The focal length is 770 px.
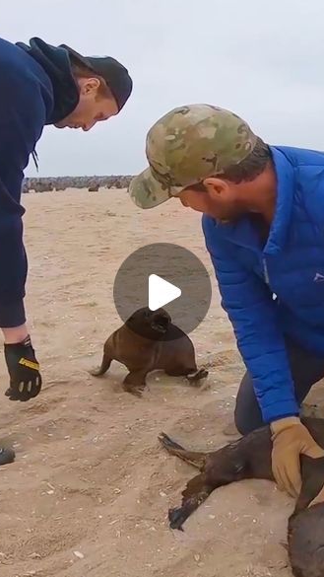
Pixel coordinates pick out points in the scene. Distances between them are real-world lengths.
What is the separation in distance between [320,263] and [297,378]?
30.9 inches

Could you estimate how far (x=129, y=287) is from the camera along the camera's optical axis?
570cm

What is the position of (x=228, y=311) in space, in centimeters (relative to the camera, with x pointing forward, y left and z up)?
(298, -26, -9)

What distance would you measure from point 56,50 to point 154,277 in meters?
3.23

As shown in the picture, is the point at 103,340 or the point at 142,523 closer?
the point at 142,523

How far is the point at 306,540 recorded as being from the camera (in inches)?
89.1

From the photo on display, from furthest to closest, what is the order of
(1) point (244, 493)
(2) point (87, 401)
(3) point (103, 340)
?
1. (3) point (103, 340)
2. (2) point (87, 401)
3. (1) point (244, 493)

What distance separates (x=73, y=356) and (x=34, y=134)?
1.91m

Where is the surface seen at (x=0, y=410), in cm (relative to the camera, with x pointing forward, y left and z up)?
(353, 74, -56)

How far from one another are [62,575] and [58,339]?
7.77ft

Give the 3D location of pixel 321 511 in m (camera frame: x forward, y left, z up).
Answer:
(2.30, -0.48, -0.66)

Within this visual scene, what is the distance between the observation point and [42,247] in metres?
7.91

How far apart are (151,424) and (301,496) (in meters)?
0.97

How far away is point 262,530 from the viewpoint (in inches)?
100

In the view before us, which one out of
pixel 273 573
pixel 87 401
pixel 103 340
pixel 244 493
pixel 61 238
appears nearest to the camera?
pixel 273 573

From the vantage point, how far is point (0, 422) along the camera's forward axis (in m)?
3.42

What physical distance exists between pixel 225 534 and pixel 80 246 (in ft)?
18.5

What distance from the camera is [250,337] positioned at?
2897 millimetres

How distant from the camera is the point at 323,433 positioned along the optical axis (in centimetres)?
282

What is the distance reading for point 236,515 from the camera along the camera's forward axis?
2641 mm

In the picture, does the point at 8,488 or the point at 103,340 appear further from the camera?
the point at 103,340

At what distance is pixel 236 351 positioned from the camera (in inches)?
170
